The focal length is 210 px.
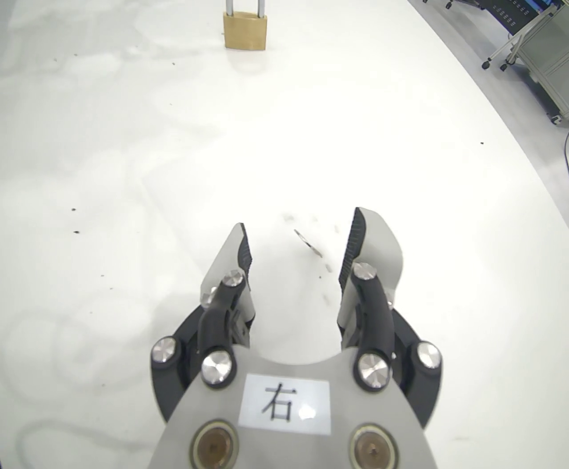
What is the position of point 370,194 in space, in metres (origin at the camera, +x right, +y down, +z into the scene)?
(0.081, -0.021, 0.200)

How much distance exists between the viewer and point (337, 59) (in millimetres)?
255

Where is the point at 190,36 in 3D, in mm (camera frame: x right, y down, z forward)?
(-105, -202, 233)

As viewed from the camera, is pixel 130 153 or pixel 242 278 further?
pixel 130 153

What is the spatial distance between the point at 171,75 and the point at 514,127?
238.9cm

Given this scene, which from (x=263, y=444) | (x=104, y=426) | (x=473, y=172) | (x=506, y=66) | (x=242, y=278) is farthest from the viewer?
(x=506, y=66)

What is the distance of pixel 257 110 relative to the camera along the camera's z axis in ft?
0.69

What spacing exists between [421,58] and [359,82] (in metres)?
0.12

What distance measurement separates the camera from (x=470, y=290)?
18.4 cm

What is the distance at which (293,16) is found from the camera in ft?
0.89

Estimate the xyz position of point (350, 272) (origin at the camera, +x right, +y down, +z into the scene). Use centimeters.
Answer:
(2.6, 2.2, 8.2)

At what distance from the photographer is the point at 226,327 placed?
6.7 centimetres

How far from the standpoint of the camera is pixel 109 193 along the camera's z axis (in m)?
0.16

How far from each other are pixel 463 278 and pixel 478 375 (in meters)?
0.08

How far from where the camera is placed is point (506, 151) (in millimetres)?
256

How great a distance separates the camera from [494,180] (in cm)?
23.5

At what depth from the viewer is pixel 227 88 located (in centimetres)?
21.5

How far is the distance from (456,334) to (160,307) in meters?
0.24

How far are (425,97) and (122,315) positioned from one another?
1.238ft

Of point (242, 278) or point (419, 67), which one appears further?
point (419, 67)

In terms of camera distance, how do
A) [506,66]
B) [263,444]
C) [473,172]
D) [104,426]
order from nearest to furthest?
[263,444]
[104,426]
[473,172]
[506,66]

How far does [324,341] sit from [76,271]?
186 mm

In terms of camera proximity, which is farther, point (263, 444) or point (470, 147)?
point (470, 147)
